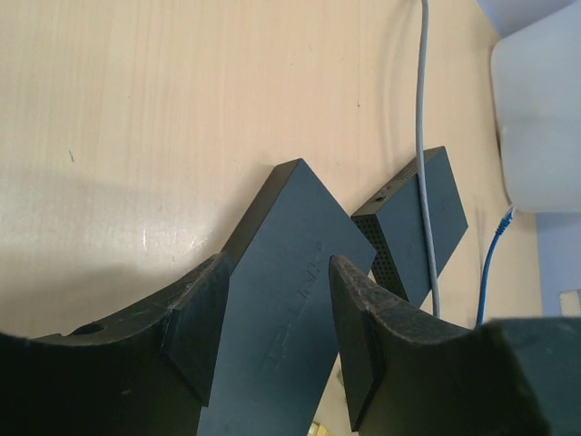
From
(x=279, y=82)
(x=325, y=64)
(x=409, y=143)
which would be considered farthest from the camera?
(x=409, y=143)

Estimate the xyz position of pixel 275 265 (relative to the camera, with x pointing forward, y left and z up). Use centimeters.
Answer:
(20.2, 1.0, -2.4)

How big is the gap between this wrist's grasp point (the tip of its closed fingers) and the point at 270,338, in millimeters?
66

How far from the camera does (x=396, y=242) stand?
0.940 ft

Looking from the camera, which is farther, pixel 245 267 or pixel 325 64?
pixel 325 64

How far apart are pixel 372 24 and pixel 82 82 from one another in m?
0.28

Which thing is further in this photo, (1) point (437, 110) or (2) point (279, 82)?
(1) point (437, 110)

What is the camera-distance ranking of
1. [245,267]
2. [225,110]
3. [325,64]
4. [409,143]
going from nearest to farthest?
[245,267], [225,110], [325,64], [409,143]

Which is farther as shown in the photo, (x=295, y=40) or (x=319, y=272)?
(x=295, y=40)

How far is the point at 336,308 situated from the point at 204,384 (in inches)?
1.97

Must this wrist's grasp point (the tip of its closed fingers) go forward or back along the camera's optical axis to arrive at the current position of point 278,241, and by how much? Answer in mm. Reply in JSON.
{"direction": "forward", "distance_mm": 56}

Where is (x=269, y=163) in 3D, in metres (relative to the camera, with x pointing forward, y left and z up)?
(0.233, 0.016, 0.039)

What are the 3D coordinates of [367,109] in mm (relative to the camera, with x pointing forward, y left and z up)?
(319, -67, 102)

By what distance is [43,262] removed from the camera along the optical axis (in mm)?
144

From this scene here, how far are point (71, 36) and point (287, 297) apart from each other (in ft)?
0.55

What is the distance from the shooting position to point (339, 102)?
0.29 m

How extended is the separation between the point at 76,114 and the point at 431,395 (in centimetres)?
17.5

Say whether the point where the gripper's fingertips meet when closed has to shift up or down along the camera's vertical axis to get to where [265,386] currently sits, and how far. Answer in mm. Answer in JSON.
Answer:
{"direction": "down", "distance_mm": 71}

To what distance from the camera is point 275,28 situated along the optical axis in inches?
9.78

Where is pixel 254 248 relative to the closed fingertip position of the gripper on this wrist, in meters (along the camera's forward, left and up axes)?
(0.043, 0.015, 0.003)

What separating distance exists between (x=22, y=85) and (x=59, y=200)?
4.9 centimetres

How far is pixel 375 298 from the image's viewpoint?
0.311 feet

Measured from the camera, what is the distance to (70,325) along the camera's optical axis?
149 millimetres

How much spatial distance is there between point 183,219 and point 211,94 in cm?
7.7

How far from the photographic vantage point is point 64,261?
0.491 ft

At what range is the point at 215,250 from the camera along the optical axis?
200mm

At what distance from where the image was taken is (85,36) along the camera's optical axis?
0.534 feet
